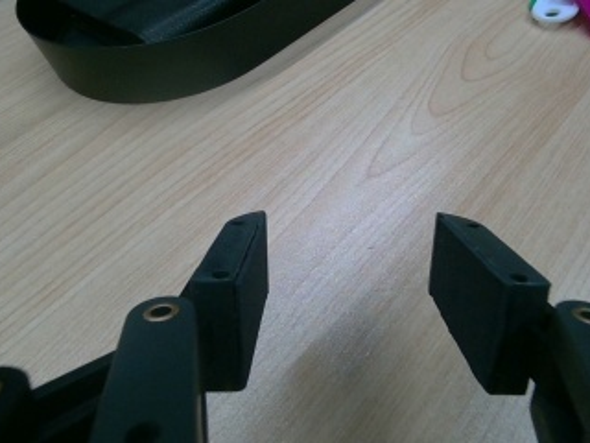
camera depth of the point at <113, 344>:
5.2 inches.
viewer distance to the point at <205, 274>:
2.9 inches.
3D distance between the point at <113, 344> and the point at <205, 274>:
3.1 inches.
